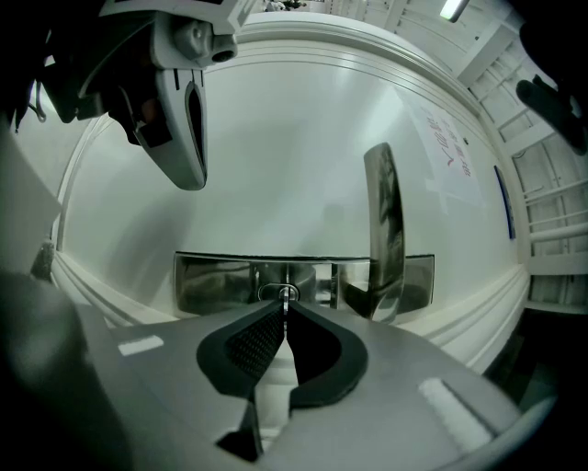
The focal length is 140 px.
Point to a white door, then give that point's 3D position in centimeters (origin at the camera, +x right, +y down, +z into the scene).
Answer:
(294, 138), at (0.2, -12.1, 15.8)

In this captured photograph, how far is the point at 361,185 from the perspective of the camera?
0.15 metres

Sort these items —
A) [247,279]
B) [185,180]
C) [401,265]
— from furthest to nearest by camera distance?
[247,279]
[185,180]
[401,265]

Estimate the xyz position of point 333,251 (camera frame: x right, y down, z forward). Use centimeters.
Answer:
(4.3, 1.9, 14.1)

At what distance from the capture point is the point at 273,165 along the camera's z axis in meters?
0.15

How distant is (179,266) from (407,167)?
12.83 inches

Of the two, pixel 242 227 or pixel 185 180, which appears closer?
pixel 185 180

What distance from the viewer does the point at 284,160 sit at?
0.503 ft

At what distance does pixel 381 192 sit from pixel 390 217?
0.062ft

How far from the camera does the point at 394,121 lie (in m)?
0.17

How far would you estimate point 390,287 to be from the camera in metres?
0.07

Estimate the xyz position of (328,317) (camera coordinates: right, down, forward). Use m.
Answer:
(0.021, 0.049, 0.072)

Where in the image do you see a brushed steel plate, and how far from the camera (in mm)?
(215, 281), 126 mm

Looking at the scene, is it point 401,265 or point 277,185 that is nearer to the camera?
point 401,265

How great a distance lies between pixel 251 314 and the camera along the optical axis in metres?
0.07

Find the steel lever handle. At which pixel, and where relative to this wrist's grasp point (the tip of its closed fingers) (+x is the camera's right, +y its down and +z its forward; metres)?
[383, 230], offset (0.066, -0.055, -0.026)

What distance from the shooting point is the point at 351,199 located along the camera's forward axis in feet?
0.49

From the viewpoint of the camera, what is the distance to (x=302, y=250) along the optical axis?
0.14 m

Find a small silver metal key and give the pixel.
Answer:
[286,297]

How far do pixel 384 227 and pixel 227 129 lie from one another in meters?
0.22

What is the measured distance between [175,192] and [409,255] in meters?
0.31
